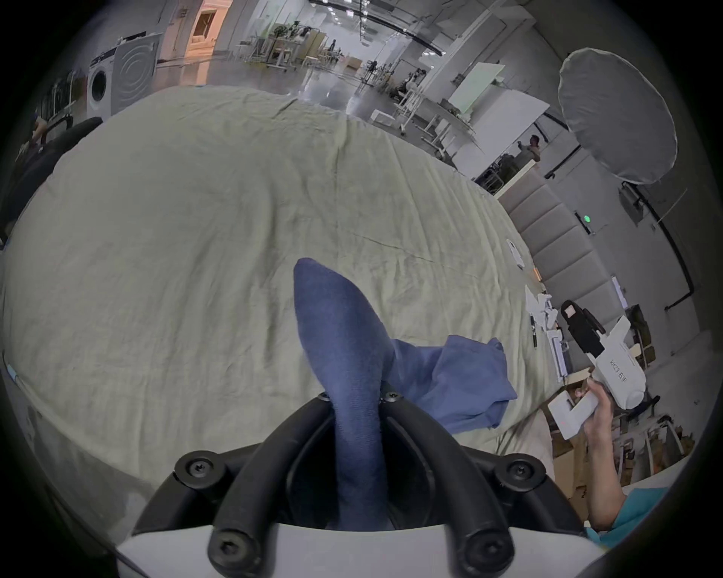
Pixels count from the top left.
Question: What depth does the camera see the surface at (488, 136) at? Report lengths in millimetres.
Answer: 2228 millimetres

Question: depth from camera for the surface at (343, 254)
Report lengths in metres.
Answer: 0.336 metres

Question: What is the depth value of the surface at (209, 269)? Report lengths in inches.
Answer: 8.9 inches

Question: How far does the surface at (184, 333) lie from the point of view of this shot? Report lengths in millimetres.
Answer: 181 millimetres

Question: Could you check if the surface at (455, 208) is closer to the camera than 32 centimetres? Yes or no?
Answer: no

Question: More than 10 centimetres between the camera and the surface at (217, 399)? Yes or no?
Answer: yes

